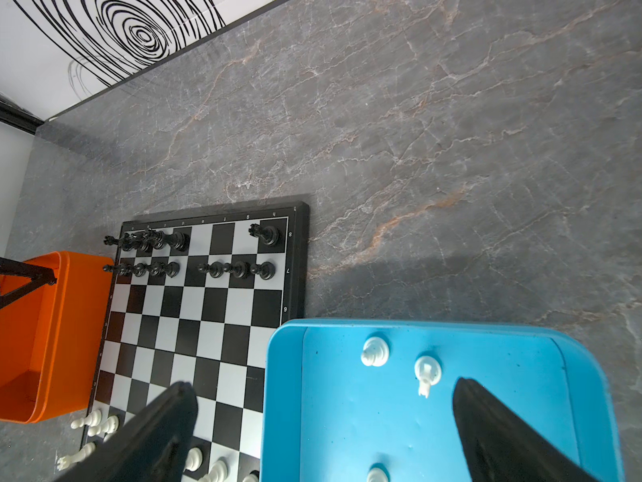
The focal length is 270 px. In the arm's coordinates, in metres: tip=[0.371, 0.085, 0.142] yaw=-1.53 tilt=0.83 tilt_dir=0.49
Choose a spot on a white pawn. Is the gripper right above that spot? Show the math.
White pawn: pixel (376, 352)
Going straight down, the gripper lands at: (391, 352)
Error right in the picture: about -0.007 m
Error up in the picture: about 0.001 m
Picture right, in the arm's axes = (cos(yaw), sin(yaw)) = (cos(-1.53), sin(-1.53)) = (0.041, -0.999)
Picture up, in the arm's axes = (-sin(yaw), cos(yaw)) = (0.999, 0.041)
Move = error right * picture right + error up * picture up = -0.007 * (0.041, -0.999) + 0.001 * (0.999, 0.041) = (0.001, 0.007) m
Goal = tip + move = (0.371, 0.085) + (0.001, 0.007) = (0.372, 0.092) m
Distance to move = sqrt(0.001^2 + 0.007^2) = 0.007 m
Lined up (within 0.02 m)? 0.007 < 0.02, so yes
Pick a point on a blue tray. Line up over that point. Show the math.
Blue tray: pixel (349, 417)
Going straight down, the gripper lands at: (391, 352)
Error right in the picture: about -0.037 m
Error up in the picture: about -0.047 m
Picture right, in the arm's axes = (cos(yaw), sin(yaw)) = (cos(-1.53), sin(-1.53)) = (0.041, -0.999)
Picture up, in the arm's axes = (-sin(yaw), cos(yaw)) = (0.999, 0.041)
Move = error right * picture right + error up * picture up = -0.037 * (0.041, -0.999) + (-0.047) * (0.999, 0.041) = (-0.048, 0.035) m
Goal = tip + move = (0.371, 0.085) + (-0.048, 0.035) = (0.323, 0.120) m
Distance to move = sqrt((-0.048)^2 + 0.035^2) = 0.059 m
Lined up before moving (within 0.02 m)? 0.059 >= 0.02, so no
